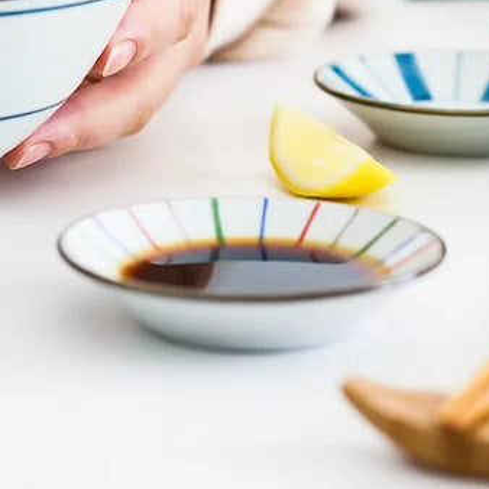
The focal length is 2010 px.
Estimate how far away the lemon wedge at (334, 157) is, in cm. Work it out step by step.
Edges: (275, 108), (390, 184)
Actual size: about 4.2 cm
Apparent size = sqrt((390 - 275)^2 + (184 - 108)^2) = 138 px
Distance from the camera = focal length * actual size / apparent size = 2010 * 4.2 / 138 = 61.2 cm
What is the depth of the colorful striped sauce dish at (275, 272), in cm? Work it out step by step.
Edges: (57, 253), (446, 253)
Actual size: about 9.9 cm
Apparent size = 446 - 57 = 389 px
Distance from the camera = focal length * actual size / apparent size = 2010 * 9.9 / 389 = 51.2 cm
